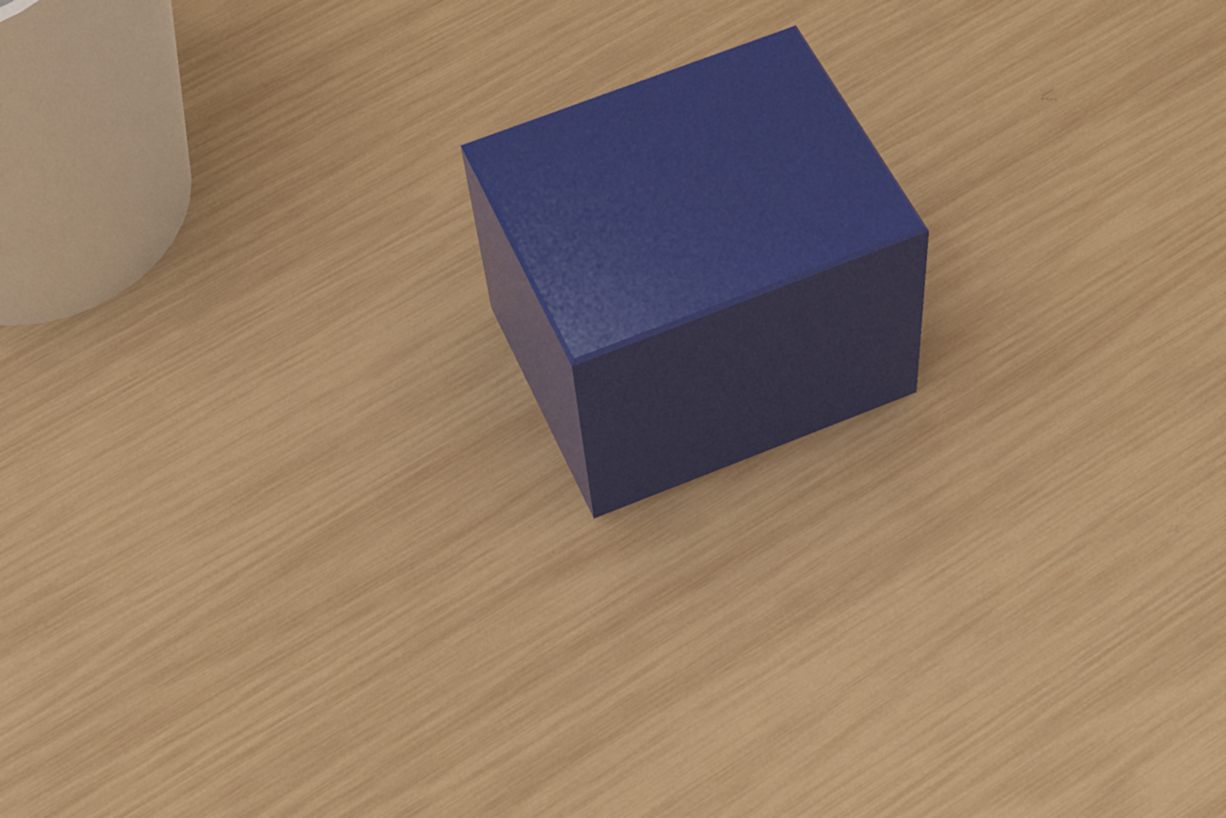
1. Between the box at (699, 267) and pixel (552, 152), how far is it?
About 3.7 cm
2. Between pixel (531, 329) and pixel (29, 367), how far is it?
About 10.9 cm
3. Between pixel (1196, 378) and pixel (151, 214), how far is it?
About 20.4 cm
4. Between pixel (747, 227) and pixel (469, 238), how far is it?
About 8.5 cm
5. the depth at pixel (151, 214)?
About 44.2 cm
